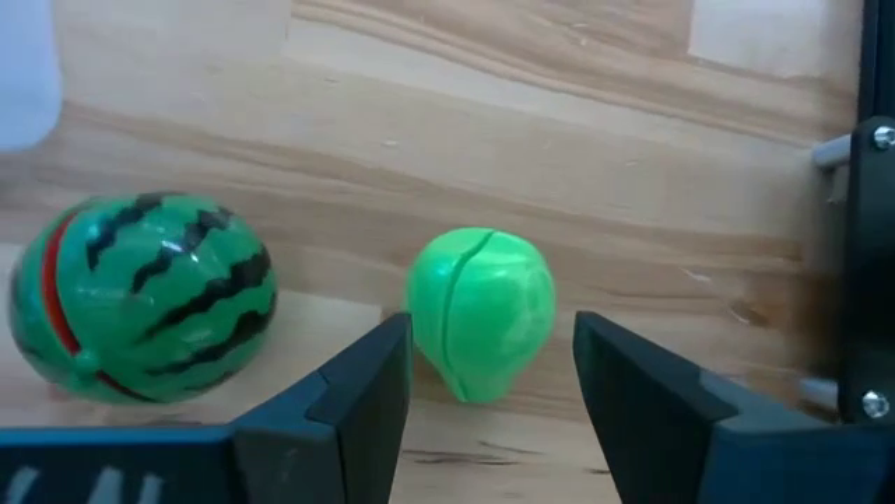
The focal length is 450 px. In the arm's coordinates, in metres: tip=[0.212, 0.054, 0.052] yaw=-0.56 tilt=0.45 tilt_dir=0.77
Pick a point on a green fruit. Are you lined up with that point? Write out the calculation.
Green fruit: at (483, 315)
Where the gripper would land: (480, 324)
Offset right in the image ≈ 0.001 m
Offset up in the image ≈ 0.003 m
Image right, in the arm's axes = (cos(yaw), sin(yaw)) = (cos(-0.56), sin(-0.56)) = (0.847, -0.531)
Image up, in the arm's axes = (-sin(yaw), cos(yaw)) = (0.531, 0.847)
Move = offset right × image right + offset up × image up = 0.001 × (0.847, -0.531) + 0.003 × (0.531, 0.847) = (0.002, 0.002) m
Target = tip + move = (0.212, 0.054) + (0.002, 0.002) = (0.214, 0.056) m
Distance to move = √(0.002² + 0.002²) = 0.003 m
Lined up (within 0.02 m)? 0.003 < 0.02, so yes
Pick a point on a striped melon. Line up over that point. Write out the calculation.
Striped melon: at (141, 297)
Where the gripper would land: (480, 324)
Offset right in the image ≈ -0.090 m
Offset up in the image ≈ 0.008 m
Image right, in the arm's axes = (cos(yaw), sin(yaw)) = (cos(-0.56), sin(-0.56)) = (0.847, -0.531)
Image up, in the arm's axes = (-sin(yaw), cos(yaw)) = (0.531, 0.847)
Move = offset right × image right + offset up × image up = -0.090 × (0.847, -0.531) + 0.008 × (0.531, 0.847) = (-0.072, 0.055) m
Target = tip + move = (0.212, 0.054) + (-0.072, 0.055) = (0.140, 0.109) m
Distance to move = √((-0.072)² + 0.055²) = 0.091 m
Lined up to begin with (within 0.02 m)? 0.091 ≥ 0.02, so no
